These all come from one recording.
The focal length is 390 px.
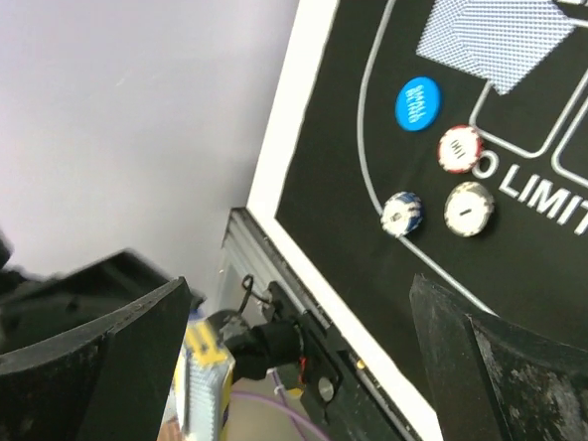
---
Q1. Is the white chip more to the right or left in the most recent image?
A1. right

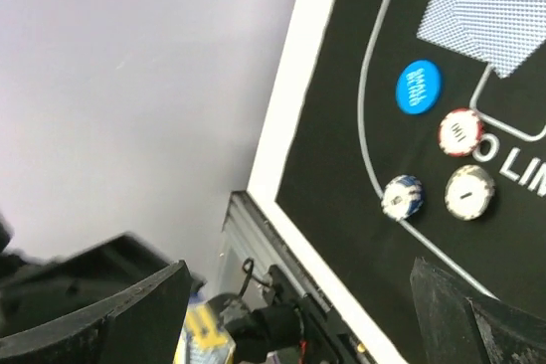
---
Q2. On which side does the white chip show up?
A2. right

